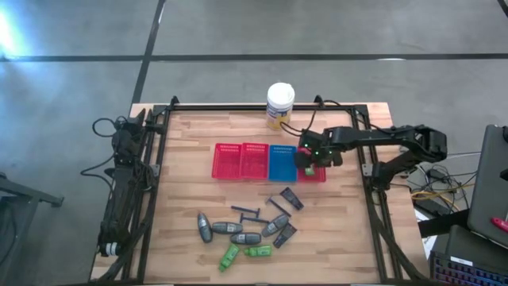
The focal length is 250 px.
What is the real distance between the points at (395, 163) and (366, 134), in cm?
18.4
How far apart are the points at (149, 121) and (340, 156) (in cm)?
72.6
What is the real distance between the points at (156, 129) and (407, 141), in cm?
80.8
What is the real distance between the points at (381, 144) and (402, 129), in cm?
6.8
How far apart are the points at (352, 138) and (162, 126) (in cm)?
65.8
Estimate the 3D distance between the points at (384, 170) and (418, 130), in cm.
22.6
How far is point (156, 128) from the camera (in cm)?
92.8
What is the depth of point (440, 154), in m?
0.665
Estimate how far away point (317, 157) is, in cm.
90.3
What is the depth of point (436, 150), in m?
0.660
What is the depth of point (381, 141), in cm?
71.0
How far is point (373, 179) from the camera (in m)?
0.915
